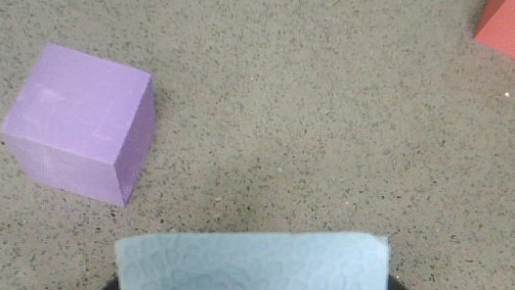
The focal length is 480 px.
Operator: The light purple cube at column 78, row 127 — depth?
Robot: 0.245 meters.
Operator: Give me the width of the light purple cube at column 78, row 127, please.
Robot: 0.079 meters.
